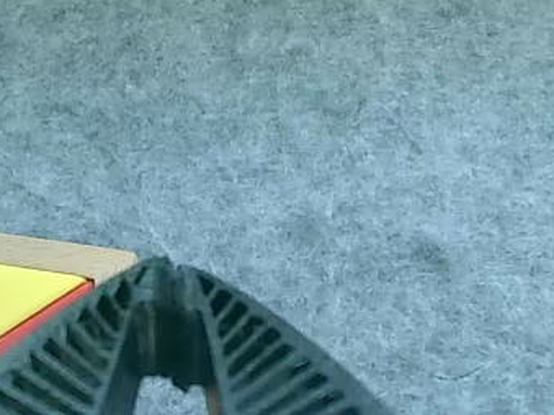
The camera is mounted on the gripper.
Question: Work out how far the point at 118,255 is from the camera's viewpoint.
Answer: The depth is 21.1 centimetres.

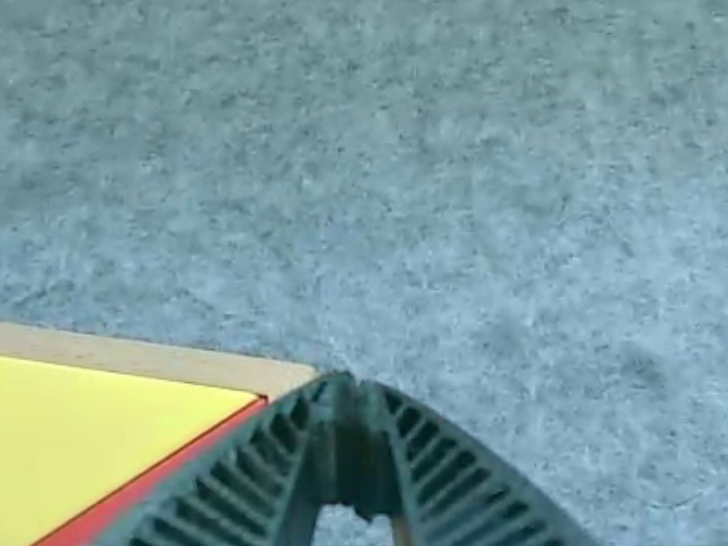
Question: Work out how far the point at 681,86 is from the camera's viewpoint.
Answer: The depth is 26.2 centimetres.

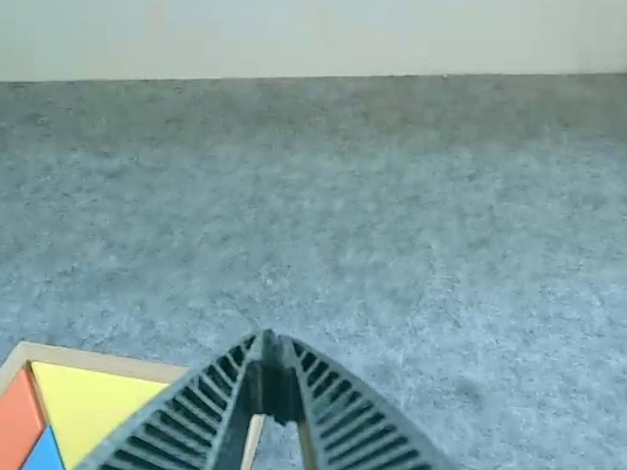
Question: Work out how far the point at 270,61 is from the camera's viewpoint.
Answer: The depth is 44.2 centimetres.

